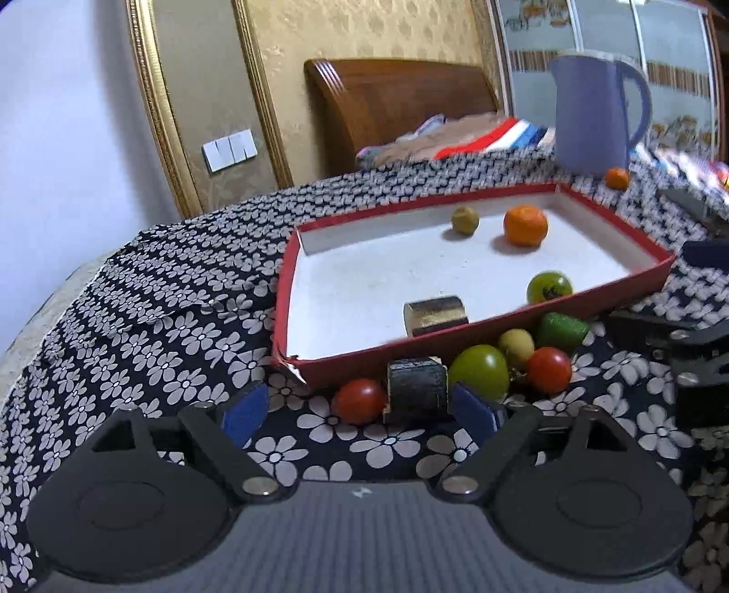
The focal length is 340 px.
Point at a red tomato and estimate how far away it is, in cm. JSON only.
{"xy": [358, 401], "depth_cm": 17.7}
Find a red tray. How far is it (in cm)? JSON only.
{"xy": [478, 333], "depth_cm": 19.0}
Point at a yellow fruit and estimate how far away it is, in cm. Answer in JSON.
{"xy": [516, 344], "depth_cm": 18.2}
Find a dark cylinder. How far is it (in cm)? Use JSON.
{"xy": [416, 385], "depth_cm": 16.5}
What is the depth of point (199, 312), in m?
0.31
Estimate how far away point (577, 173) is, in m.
0.49
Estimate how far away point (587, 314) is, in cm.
20.6
